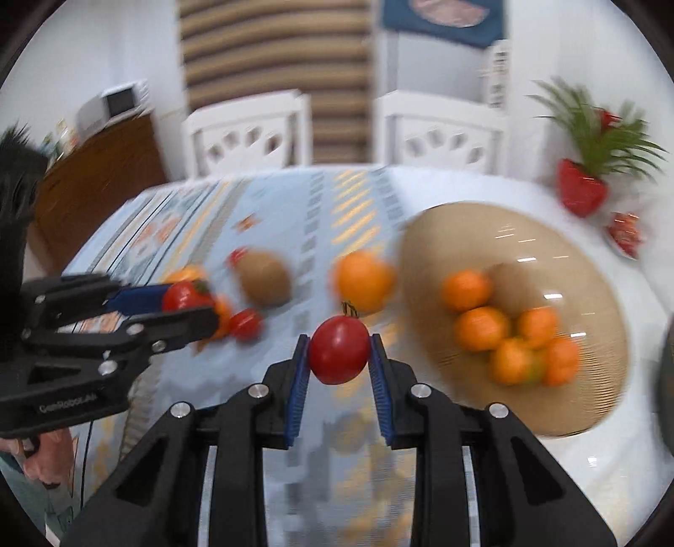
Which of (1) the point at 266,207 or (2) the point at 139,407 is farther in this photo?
(1) the point at 266,207

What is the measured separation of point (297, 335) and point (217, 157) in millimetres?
638

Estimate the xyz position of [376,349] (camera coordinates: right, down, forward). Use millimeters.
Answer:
(16, 30, 108)

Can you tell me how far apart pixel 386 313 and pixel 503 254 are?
16.5 centimetres

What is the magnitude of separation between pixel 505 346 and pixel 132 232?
24.14 inches

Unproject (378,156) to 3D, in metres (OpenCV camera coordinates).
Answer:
(0.098, -0.301, 0.584)

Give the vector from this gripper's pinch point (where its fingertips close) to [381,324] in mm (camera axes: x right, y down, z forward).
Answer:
(40, 7, 114)

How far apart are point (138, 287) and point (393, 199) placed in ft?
1.27

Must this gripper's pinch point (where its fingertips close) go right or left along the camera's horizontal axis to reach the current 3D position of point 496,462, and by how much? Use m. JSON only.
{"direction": "right", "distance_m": 0.041}

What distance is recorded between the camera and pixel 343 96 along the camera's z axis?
136.1cm

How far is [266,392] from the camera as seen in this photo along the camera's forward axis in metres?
0.08

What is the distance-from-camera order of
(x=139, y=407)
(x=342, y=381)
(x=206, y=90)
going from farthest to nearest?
1. (x=206, y=90)
2. (x=139, y=407)
3. (x=342, y=381)

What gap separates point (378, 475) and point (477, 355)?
138 mm

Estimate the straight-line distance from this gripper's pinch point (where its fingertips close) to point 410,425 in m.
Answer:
0.07

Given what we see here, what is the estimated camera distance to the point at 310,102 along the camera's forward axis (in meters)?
1.39

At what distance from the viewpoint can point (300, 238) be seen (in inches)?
13.53

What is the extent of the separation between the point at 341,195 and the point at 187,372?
0.35m

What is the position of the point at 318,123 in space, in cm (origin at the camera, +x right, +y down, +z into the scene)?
(-13.2, -102.0, 149.3)

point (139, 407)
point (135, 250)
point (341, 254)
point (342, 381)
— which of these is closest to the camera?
point (342, 381)

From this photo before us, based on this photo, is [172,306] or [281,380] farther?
[172,306]

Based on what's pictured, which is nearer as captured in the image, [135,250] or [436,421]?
[436,421]

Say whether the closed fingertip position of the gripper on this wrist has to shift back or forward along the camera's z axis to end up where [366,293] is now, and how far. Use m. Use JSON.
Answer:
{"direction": "forward", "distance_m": 0.093}

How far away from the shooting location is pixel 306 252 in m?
0.32

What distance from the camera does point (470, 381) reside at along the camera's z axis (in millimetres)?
192

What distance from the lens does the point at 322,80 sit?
1287mm

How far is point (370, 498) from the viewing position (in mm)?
133

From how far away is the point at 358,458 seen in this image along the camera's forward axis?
6.18 inches
